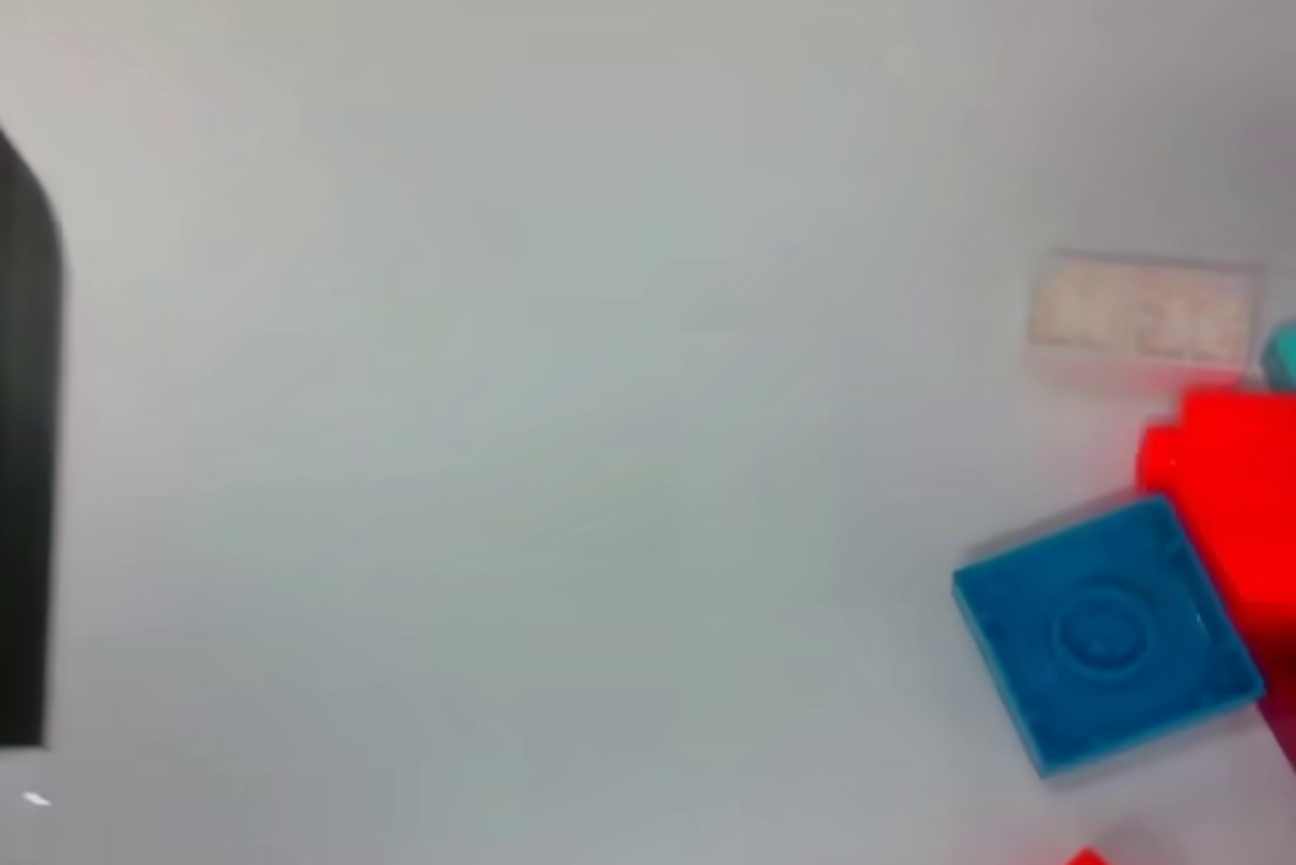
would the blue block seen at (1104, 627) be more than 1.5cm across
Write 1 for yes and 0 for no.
1

